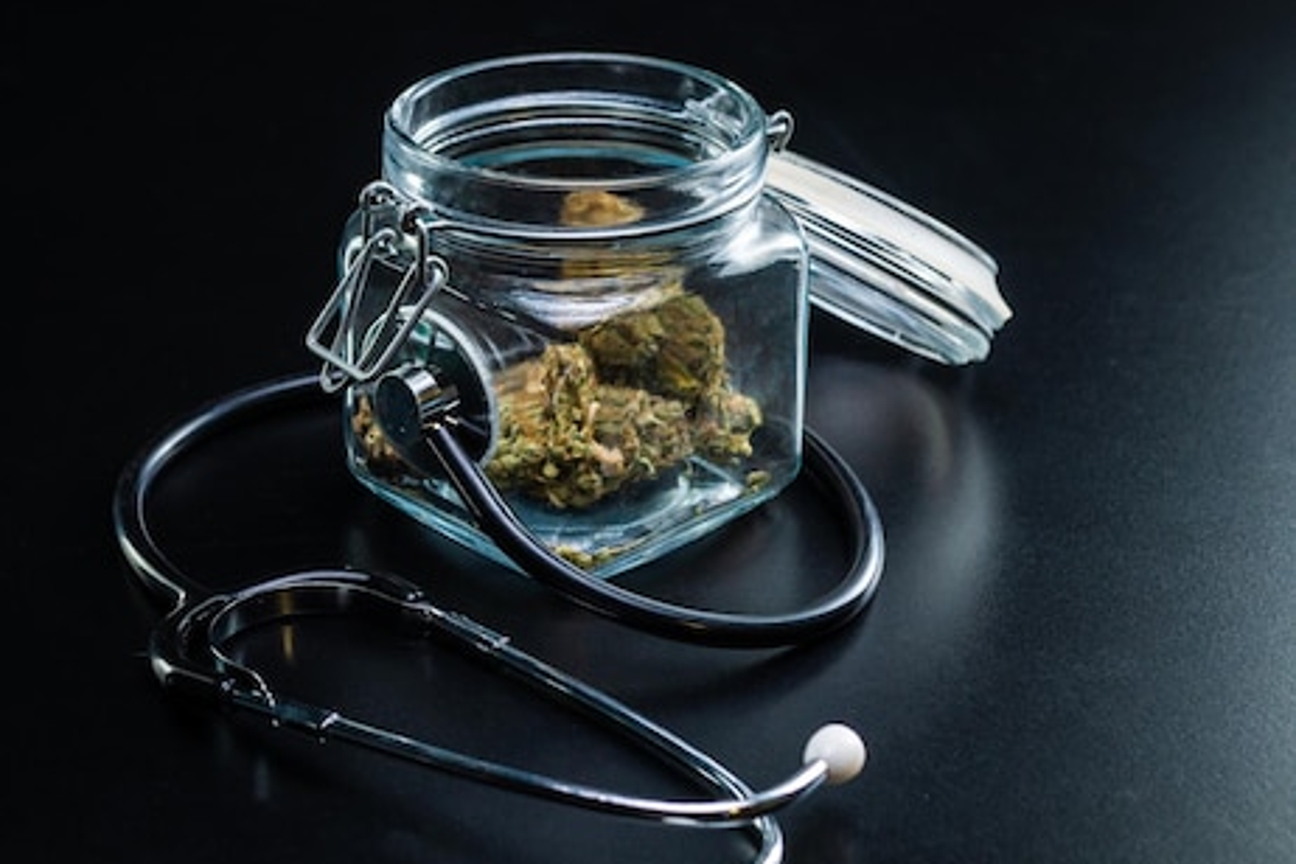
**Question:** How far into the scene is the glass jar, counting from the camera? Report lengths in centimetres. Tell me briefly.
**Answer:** Approximately 81.3 cm.

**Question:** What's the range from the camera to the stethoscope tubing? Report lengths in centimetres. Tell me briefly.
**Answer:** Approximately 78.8 cm.

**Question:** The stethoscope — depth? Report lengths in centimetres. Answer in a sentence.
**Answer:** The stethoscope sits about 80.0 cm away.

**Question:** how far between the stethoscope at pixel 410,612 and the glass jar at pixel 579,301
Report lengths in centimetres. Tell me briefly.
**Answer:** 8.2 cm or so.

